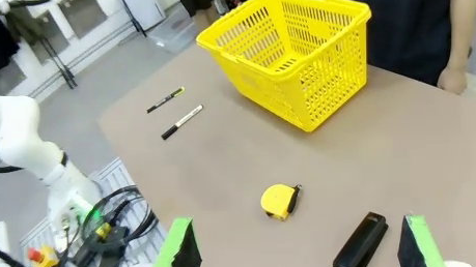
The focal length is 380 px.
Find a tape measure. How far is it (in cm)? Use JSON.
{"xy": [278, 200], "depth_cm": 64.7}
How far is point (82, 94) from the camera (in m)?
3.58
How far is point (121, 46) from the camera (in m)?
4.14
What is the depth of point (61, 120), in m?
3.29
